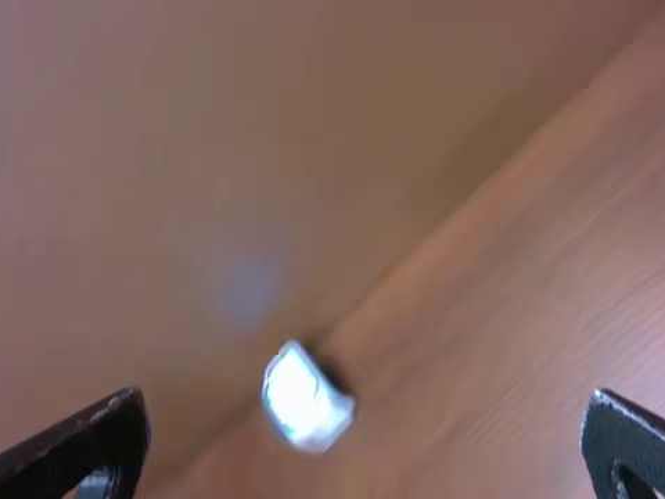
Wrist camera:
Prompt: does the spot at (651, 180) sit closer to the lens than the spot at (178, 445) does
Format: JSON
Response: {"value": true}

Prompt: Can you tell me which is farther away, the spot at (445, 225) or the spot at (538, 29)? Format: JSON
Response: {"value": "spot at (445, 225)"}

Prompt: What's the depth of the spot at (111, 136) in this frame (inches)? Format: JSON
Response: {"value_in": 18.3}

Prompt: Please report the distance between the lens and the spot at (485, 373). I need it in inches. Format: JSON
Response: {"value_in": 21.5}

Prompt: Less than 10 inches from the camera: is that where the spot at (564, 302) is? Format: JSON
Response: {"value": false}

